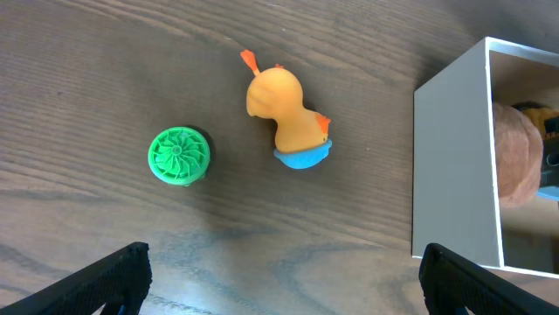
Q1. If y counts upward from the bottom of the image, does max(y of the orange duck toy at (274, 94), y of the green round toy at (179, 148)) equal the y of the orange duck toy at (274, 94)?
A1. Yes.

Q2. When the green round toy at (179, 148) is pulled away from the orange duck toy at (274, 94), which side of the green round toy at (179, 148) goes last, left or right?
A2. Right.

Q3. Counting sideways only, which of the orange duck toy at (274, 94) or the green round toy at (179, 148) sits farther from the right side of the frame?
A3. The green round toy.

